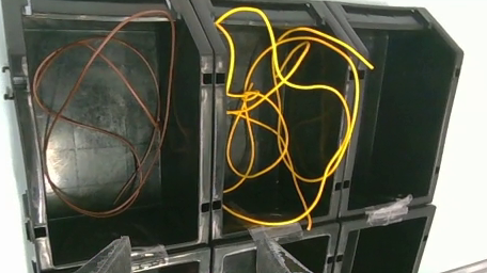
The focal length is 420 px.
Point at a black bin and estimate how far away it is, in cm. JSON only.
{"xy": [90, 163], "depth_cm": 33.2}
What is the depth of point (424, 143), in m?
0.395
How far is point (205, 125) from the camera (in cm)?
27.8
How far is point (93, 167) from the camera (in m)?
0.334
